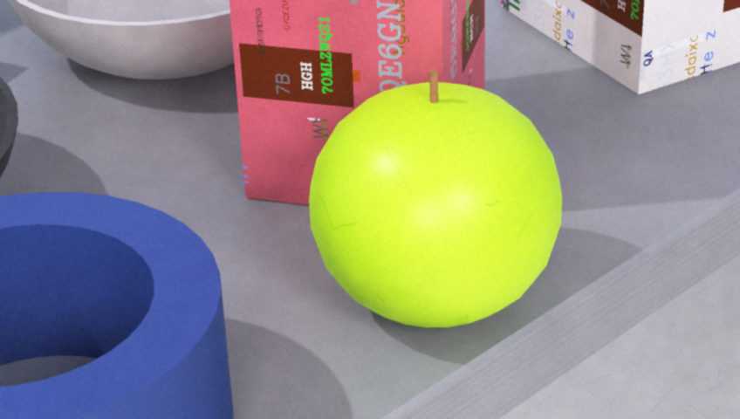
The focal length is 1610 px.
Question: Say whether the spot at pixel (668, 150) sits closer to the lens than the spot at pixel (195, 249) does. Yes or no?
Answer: No.

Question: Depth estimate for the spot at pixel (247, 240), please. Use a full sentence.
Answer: The camera's distance to the spot at pixel (247, 240) comes out to 54.7 cm.

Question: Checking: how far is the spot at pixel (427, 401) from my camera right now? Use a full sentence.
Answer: The distance between the lens and the spot at pixel (427, 401) is 47.5 cm.

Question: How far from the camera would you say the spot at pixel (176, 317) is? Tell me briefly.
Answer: The depth of the spot at pixel (176, 317) is 42.9 cm.

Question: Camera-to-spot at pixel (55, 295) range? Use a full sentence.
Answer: The spot at pixel (55, 295) is at a depth of 48.3 cm.

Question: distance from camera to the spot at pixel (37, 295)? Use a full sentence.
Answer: The spot at pixel (37, 295) has a depth from the camera of 48.3 cm.

